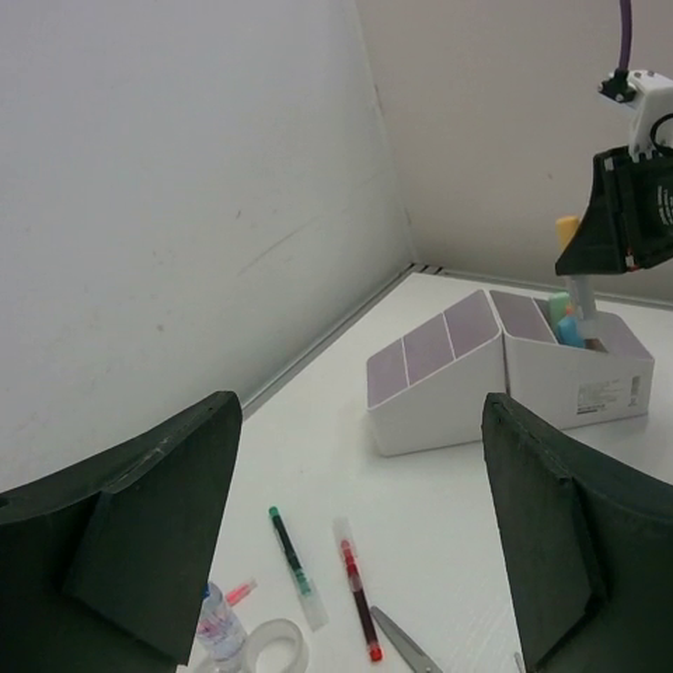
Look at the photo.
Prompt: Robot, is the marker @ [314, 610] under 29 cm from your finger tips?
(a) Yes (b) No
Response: b

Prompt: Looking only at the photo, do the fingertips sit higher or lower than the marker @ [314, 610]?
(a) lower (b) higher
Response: b

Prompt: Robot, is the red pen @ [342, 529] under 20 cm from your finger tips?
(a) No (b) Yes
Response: a

